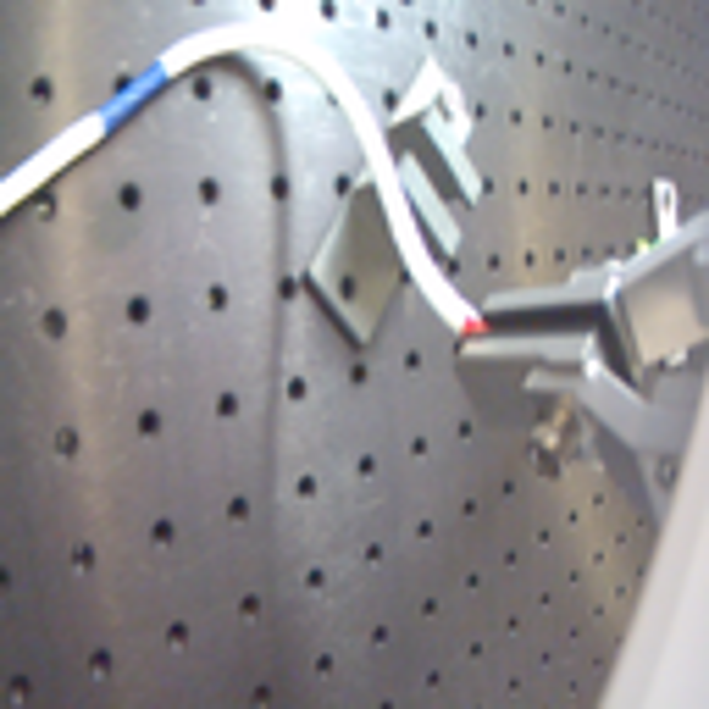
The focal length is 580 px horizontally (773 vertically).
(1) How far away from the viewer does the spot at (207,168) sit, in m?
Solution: The depth is 0.171m.
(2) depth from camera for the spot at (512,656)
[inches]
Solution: Close to 10.1in.
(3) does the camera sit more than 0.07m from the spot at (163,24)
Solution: Yes.
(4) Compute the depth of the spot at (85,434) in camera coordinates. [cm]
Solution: Approximately 15.0cm.
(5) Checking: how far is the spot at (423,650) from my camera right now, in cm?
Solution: 22.3cm or so.
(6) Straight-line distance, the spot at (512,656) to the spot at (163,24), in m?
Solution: roughly 0.245m
